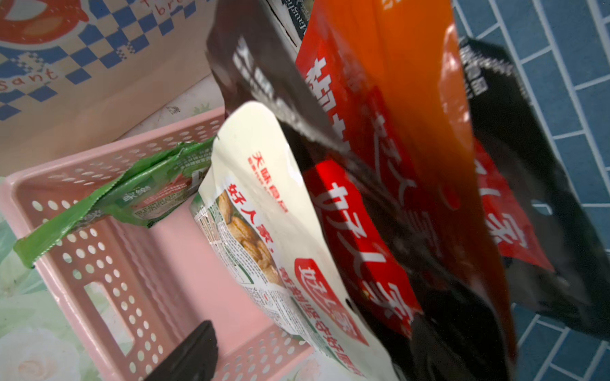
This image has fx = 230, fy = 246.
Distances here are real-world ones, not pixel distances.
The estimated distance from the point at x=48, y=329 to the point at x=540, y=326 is 72 centimetres.
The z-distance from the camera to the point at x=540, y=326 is 40 centimetres.
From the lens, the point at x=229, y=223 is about 15 centimetres away.
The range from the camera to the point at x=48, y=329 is 25 centimetres.
